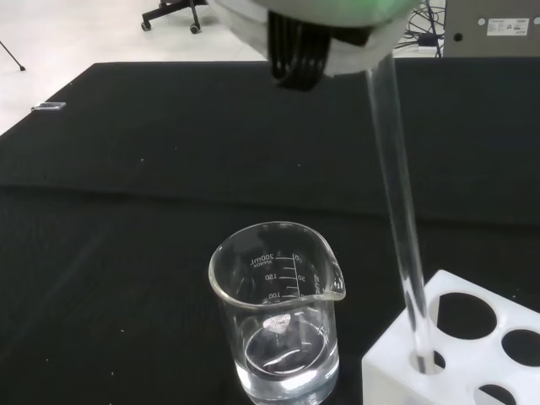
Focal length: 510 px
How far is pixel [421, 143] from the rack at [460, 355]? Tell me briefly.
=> Straight-line distance, pixel [421, 143] to the rack at [460, 355]: 33.5 cm.
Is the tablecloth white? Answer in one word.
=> No
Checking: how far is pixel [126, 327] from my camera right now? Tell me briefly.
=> Pixel [126, 327] appears at a camera distance of 37.8 cm.
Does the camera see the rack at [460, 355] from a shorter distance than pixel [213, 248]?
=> yes
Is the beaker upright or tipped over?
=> Standing upright.
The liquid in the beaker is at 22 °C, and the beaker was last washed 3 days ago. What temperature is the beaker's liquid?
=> The liquid in the beaker is at 22 °C.
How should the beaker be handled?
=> Gently, keeping it upright.
